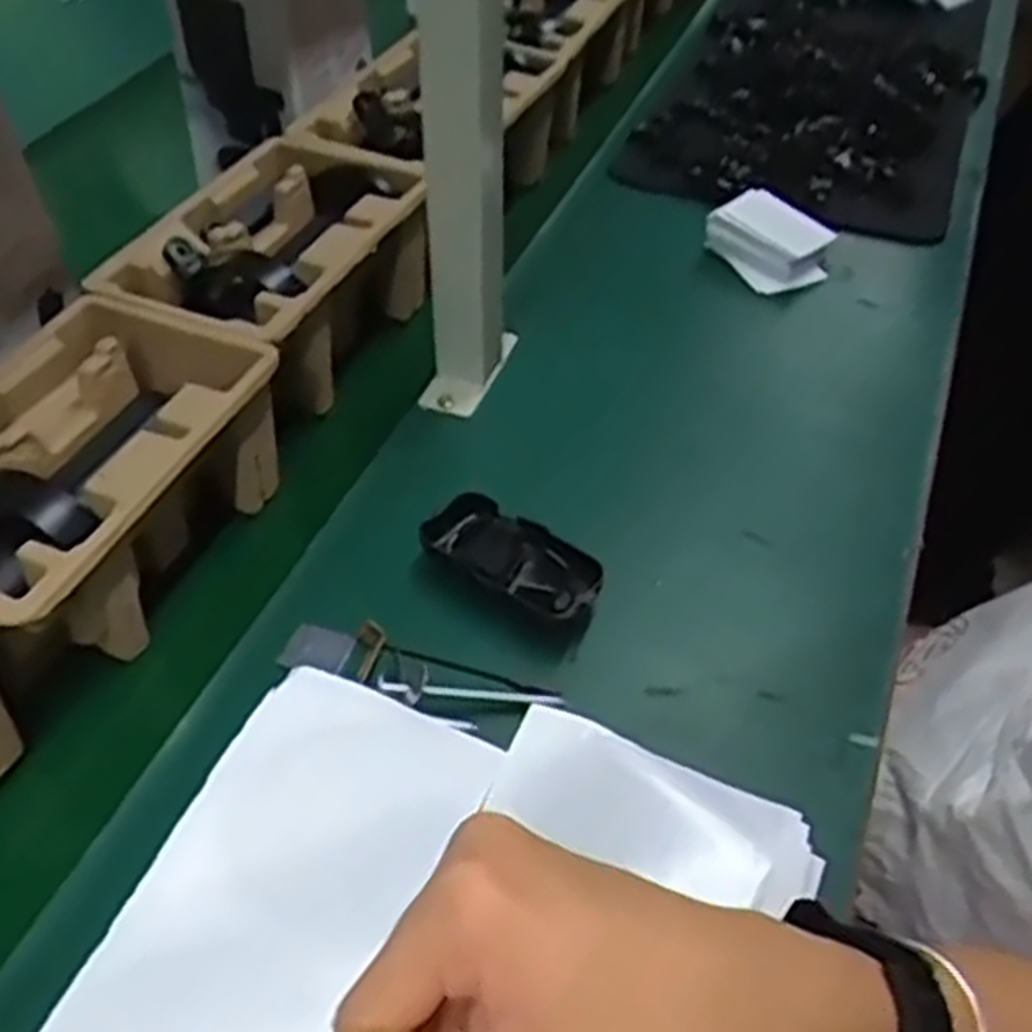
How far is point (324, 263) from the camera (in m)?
0.699
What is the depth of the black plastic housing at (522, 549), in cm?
62.4
